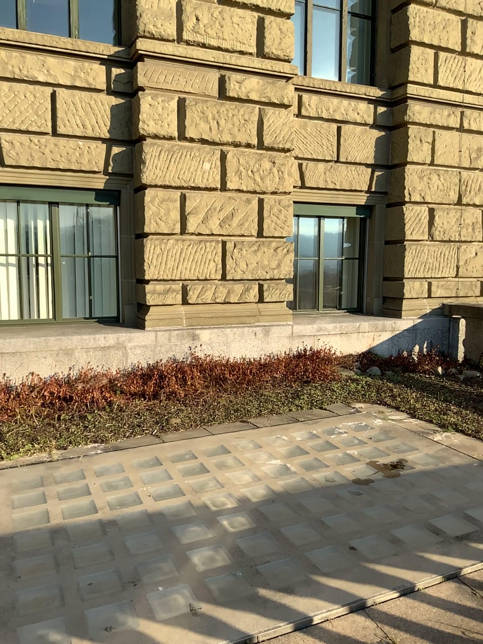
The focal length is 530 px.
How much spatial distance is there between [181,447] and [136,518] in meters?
1.08

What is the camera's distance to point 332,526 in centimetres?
270

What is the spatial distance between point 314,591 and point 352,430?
209 cm

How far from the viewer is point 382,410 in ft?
15.6

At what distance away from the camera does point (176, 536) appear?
2.63 m

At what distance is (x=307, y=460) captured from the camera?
3547 mm

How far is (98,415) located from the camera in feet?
15.0

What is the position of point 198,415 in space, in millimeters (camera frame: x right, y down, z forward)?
(-366, 878, 4676)

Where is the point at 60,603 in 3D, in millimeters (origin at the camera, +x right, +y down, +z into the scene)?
(-719, 1153, 2129)

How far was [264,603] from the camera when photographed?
211 centimetres

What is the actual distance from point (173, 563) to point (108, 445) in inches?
67.7

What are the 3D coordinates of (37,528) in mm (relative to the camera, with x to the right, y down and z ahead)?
(-1042, 1097, 2742)

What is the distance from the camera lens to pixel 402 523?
2.73 meters

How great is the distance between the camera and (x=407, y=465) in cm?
347

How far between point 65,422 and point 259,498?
80.5 inches

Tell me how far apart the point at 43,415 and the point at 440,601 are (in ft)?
11.1

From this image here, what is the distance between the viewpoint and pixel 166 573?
2.31 m
